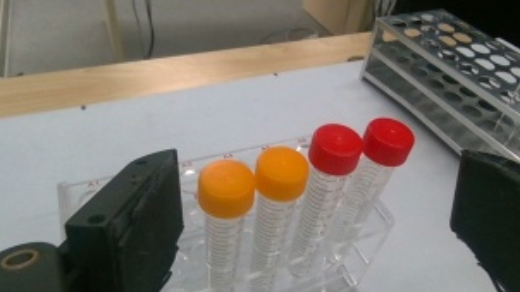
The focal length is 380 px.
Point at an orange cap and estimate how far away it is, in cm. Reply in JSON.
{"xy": [226, 188], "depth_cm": 13.2}
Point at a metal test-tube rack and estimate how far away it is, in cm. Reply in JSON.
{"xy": [446, 69], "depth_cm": 33.3}
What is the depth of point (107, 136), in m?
0.317
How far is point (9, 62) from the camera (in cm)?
154.9
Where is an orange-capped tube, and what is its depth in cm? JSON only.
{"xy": [283, 165], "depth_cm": 14.3}
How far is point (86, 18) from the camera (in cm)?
191.3
